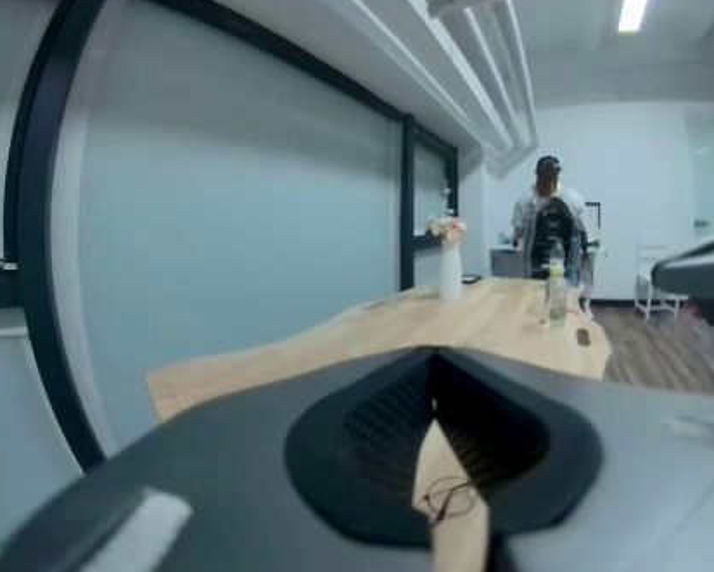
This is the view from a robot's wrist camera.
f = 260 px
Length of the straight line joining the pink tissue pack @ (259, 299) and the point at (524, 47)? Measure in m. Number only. Not in view.
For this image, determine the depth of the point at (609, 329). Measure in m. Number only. 1.87
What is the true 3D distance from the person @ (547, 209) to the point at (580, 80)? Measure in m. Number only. 2.77
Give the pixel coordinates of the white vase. (450, 253)
